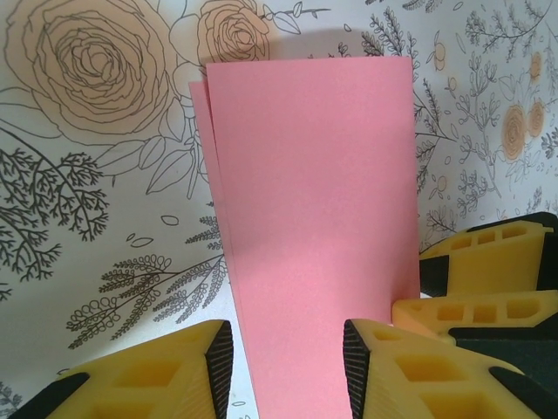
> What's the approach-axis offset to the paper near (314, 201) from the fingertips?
approx. 5.0 cm
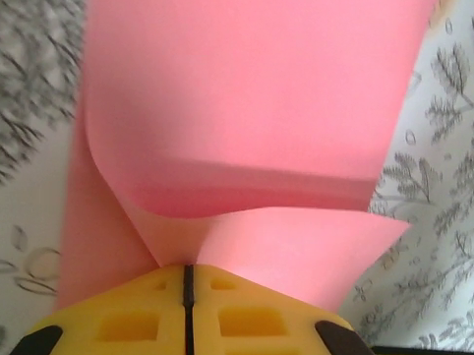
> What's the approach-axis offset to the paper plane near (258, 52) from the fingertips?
approx. 1.8 cm
